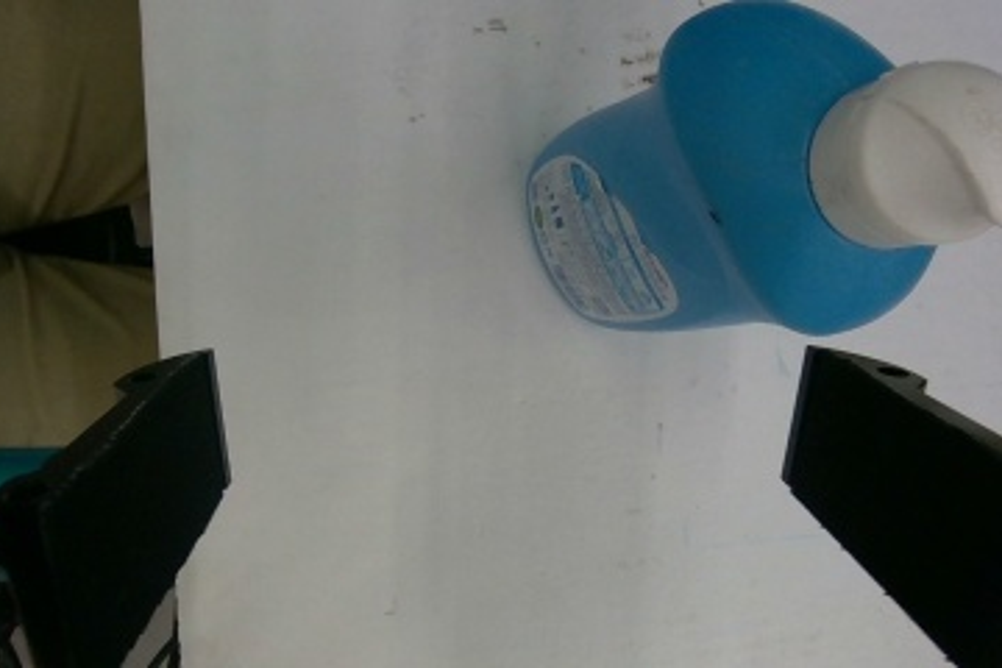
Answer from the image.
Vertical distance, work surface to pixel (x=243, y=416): 0 millimetres.
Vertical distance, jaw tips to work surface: 176 millimetres.
